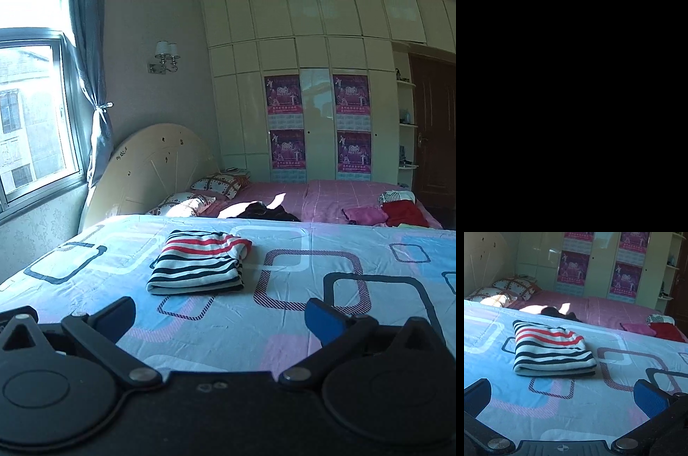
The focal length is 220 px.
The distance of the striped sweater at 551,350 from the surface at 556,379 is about 9 centimeters.
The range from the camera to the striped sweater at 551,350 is 61 centimeters.
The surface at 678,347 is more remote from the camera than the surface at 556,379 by 35 centimeters.
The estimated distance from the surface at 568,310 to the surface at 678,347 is 129 centimeters.
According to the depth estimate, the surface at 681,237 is 279 centimeters from the camera.
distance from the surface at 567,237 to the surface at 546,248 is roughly 32 centimeters
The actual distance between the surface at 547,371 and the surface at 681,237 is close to 326 centimeters.
